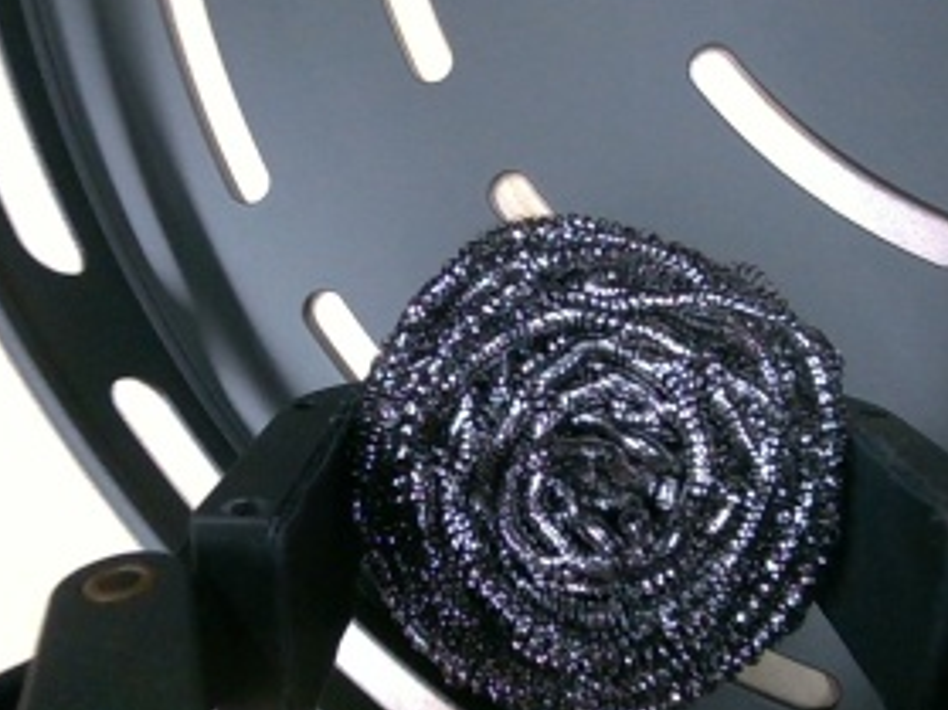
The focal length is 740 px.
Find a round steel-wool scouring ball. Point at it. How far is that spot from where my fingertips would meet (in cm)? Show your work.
Where the fingertips would meet: pixel (563, 423), depth: about 11.2 cm
Round steel-wool scouring ball: pixel (603, 419), depth: about 6.8 cm
Ahead = object depth - fingertip depth = 6.8 - 11.2 = -4.4 cm
Right of the fingertips: about 0.0 cm
Down from the fingertips: about -0.3 cm
Straight-line distance = sqrt(ahead^2 + right^2 + down^2) = sqrt((-4.4)^2 + 0.0^2 + (-0.3)^2) = 4.4 cm
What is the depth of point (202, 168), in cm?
14.0
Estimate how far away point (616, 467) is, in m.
0.068
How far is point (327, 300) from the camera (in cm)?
13.9
